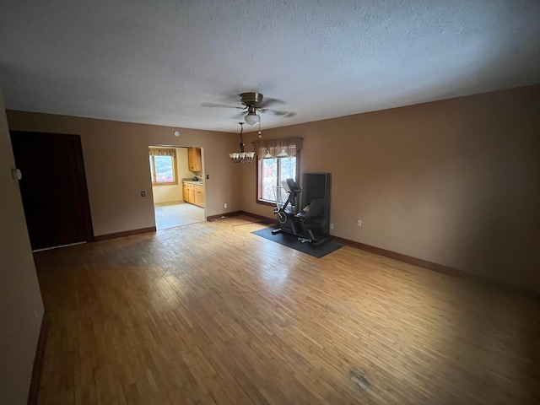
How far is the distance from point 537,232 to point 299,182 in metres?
3.37

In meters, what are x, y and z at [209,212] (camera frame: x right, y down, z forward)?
(-1.64, 0.26, 5.79)

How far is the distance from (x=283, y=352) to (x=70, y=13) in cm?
266

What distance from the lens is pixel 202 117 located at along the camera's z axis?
3.88 m

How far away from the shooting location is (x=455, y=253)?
2.91m

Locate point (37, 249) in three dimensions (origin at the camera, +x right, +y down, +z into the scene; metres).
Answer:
(-4.08, 0.82, 3.73)

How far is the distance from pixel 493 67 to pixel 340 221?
9.18 ft

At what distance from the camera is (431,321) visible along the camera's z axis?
2.10 metres

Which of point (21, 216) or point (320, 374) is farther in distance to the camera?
point (21, 216)

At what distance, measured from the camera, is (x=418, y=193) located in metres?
3.16

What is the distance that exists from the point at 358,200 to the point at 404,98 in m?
1.70

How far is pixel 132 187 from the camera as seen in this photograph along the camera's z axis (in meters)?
4.46

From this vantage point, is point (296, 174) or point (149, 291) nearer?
point (149, 291)

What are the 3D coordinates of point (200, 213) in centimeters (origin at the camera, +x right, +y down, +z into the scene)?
(-216, 33, 661)

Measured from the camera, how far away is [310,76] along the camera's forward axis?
2062 mm

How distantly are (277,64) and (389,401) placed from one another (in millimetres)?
2614

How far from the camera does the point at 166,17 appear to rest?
1.22 metres

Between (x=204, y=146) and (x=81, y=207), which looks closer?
(x=81, y=207)

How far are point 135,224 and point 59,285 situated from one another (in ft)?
6.55

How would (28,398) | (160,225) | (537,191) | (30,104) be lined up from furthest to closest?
(160,225) > (30,104) > (537,191) > (28,398)

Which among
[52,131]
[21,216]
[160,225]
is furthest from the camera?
[160,225]

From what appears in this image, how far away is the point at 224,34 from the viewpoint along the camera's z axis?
1384 millimetres

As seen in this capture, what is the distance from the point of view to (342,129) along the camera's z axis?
12.7ft
